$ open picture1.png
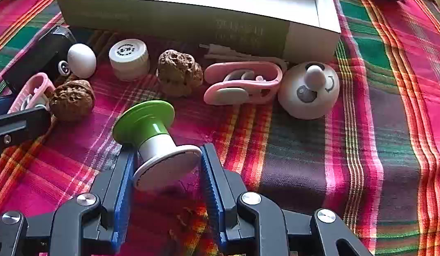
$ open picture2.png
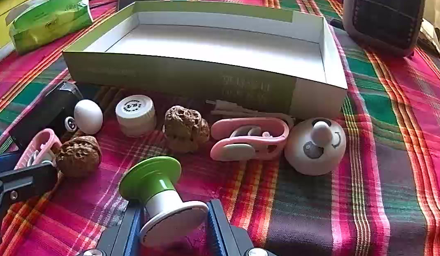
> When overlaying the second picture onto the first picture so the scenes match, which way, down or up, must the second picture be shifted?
up
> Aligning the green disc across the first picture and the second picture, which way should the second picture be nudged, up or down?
up
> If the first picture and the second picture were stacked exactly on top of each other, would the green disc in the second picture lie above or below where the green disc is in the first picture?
below
